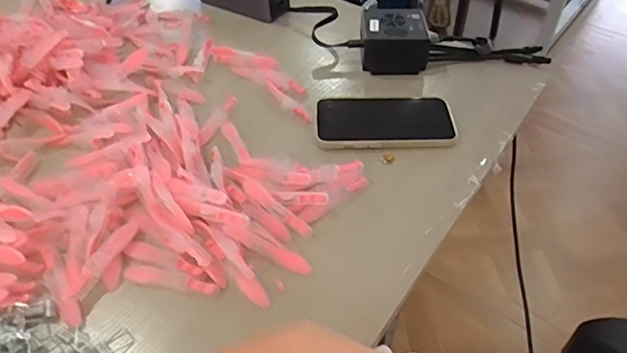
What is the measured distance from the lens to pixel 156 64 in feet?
1.898

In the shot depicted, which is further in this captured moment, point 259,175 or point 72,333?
point 259,175

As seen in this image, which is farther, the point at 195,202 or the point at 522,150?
the point at 522,150

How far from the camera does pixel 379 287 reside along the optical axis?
384mm

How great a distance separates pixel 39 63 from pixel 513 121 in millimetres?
515

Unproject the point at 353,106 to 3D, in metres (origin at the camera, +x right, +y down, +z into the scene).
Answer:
(0.044, -0.075, 0.508)

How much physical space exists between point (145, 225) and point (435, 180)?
263mm

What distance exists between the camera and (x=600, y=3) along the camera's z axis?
2.274 metres

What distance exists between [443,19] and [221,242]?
1.766 metres

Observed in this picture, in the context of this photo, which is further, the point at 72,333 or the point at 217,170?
the point at 217,170

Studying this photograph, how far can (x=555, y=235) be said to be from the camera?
4.253 ft

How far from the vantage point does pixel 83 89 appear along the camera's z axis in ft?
1.726

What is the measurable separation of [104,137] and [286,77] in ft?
0.648

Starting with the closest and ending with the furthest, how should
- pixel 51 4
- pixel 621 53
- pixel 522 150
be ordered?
pixel 51 4, pixel 522 150, pixel 621 53

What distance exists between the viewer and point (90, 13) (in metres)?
0.629

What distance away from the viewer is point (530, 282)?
1.220 m

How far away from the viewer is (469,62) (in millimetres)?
572

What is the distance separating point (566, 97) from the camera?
167.2cm

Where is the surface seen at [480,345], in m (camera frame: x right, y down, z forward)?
(0.410, 0.414, 1.153)

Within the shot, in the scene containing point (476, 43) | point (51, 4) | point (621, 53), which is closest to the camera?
point (476, 43)

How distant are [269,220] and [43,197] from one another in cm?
20.1

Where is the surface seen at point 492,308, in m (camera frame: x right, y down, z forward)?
(0.452, 0.332, 1.184)

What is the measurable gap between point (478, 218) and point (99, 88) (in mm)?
990
